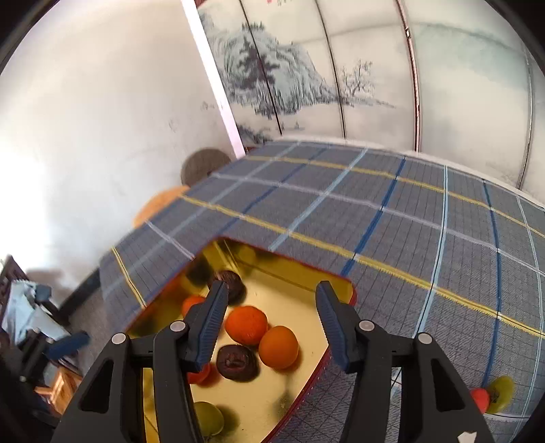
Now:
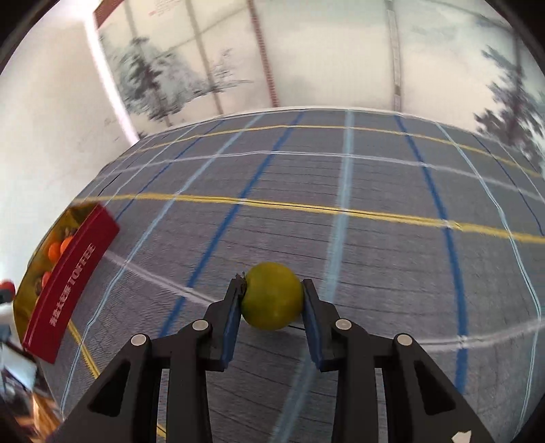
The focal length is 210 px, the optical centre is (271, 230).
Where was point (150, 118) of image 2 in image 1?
[257, 112]
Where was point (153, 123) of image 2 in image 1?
[260, 118]
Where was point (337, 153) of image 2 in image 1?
[531, 266]
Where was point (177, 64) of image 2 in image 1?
[299, 63]
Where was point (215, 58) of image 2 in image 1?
[348, 67]
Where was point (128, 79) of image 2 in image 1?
[236, 66]
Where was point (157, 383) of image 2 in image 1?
on the gripper
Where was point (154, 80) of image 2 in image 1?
[268, 73]
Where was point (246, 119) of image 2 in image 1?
[433, 172]
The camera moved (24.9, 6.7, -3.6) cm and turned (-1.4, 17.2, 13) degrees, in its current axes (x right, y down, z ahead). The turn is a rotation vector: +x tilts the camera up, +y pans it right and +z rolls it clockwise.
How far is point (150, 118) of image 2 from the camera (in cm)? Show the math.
In image 1: (257, 112)
Lens distortion: too large to triangulate
Depth ≈ 124.7 cm
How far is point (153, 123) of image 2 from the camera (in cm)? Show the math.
In image 1: (260, 118)
Lens distortion: too large to triangulate
Depth ≈ 128.7 cm
